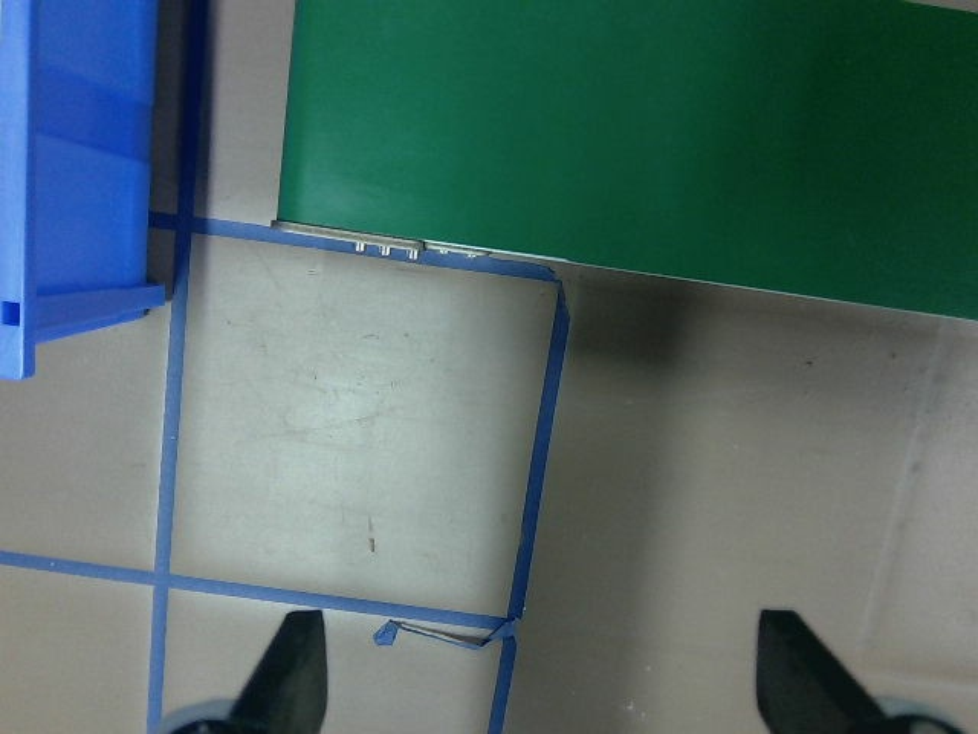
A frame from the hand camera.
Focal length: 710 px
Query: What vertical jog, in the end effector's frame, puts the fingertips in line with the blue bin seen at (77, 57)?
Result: Up: 18.6 cm.
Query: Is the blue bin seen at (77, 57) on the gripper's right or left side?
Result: Left.
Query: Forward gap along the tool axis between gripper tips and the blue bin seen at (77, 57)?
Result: 19.9 cm.
